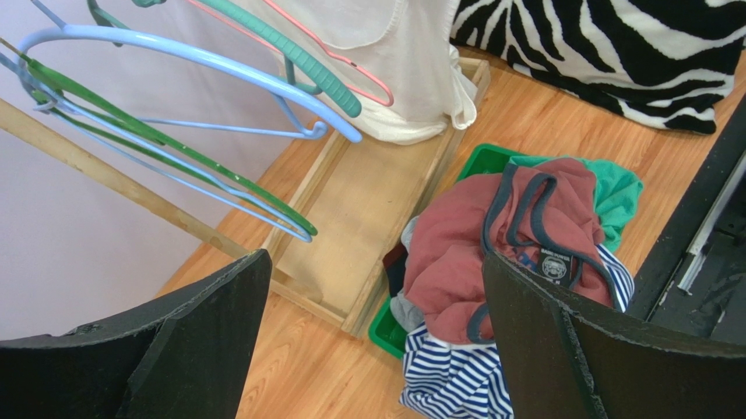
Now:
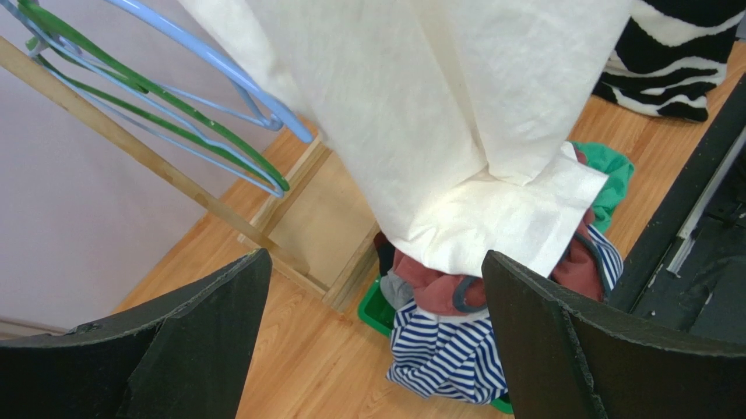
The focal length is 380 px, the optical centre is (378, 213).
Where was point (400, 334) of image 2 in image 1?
[412, 360]
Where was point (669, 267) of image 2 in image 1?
[680, 285]
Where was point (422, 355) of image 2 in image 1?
[435, 382]
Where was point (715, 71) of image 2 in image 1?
[723, 82]
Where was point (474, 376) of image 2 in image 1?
[488, 403]
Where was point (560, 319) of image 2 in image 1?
on the gripper
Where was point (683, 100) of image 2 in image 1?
[691, 113]
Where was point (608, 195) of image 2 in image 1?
[617, 214]
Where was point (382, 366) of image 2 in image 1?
[394, 388]
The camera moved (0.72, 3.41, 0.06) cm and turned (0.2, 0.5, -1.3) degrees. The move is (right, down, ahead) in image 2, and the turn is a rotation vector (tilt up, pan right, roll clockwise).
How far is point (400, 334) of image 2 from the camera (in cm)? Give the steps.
Match in image 1: (412, 360)
Lens distortion: small
Without the rotation = (412, 360) rotated by (-0.2, -0.5, 1.3) degrees = (405, 362)
Disparity in y = 362 - 334 = 28 px
Pixels from centre = 362 - 213 = 149 px
Depth = (focal length * move down - pixels from centre * move ahead) / disparity = (380 * 3.41 - 149 * 0.06) / 28 = (1295.8 - 8.94) / 28 = 1286.86 / 28 = 46.0 cm
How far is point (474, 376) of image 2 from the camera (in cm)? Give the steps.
Match in image 1: (488, 403)
Lens distortion: small
Without the rotation = (488, 403) rotated by (-0.2, -0.5, 1.3) degrees = (480, 407)
Disparity in y = 407 - 376 = 31 px
Pixels from centre = 407 - 213 = 194 px
Depth = (focal length * move down - pixels from centre * move ahead) / disparity = (380 * 3.41 - 194 * 0.06) / 31 = (1295.8 - 11.64) / 31 = 1284.16 / 31 = 41.4 cm
